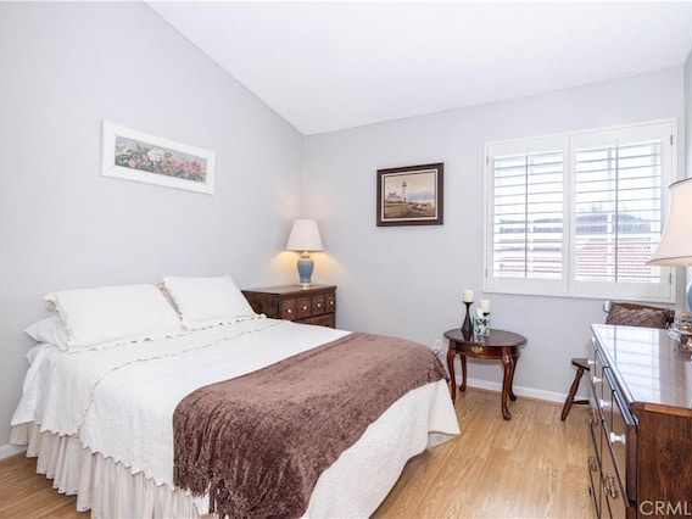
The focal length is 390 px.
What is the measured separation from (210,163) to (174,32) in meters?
1.01

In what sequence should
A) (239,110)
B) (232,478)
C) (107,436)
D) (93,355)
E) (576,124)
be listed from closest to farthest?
1. (232,478)
2. (107,436)
3. (93,355)
4. (576,124)
5. (239,110)

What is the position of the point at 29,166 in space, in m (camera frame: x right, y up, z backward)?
(-1.82, 0.54, -2.26)

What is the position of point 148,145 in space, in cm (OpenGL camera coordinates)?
(-144, 83, -286)

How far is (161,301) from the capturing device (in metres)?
2.56

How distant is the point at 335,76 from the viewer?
3.31m

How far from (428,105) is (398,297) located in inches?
71.3

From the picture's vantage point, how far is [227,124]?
3.49m

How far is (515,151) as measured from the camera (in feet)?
10.6

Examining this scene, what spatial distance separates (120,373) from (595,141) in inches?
135

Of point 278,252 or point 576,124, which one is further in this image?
point 278,252

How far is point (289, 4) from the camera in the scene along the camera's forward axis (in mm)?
2616

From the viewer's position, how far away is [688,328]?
1.56 meters

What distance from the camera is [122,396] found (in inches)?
62.8

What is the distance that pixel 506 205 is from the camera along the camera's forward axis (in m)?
3.26

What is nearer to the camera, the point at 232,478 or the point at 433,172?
the point at 232,478

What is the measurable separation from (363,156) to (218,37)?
1.67 m

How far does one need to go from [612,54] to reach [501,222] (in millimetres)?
1357

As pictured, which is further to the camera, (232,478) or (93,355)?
(93,355)

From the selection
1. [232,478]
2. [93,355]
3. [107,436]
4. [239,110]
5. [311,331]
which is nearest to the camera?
[232,478]

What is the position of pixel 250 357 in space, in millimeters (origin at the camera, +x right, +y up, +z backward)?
(-486, -500, -1989)

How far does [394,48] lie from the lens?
286 cm

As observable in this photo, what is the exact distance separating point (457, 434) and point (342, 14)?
9.11ft
